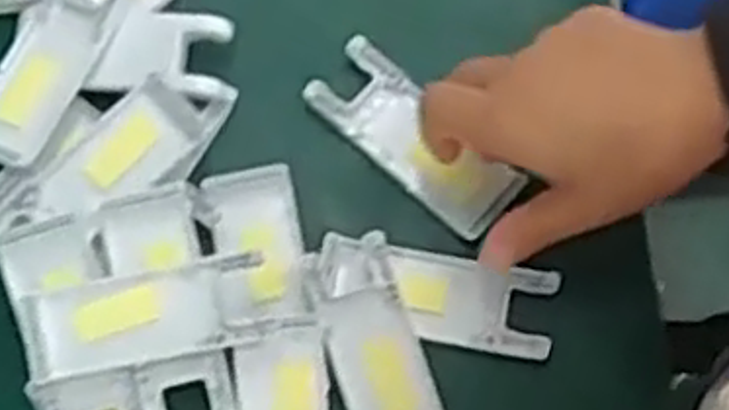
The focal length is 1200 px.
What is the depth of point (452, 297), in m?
0.528
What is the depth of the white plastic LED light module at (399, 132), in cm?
55.4
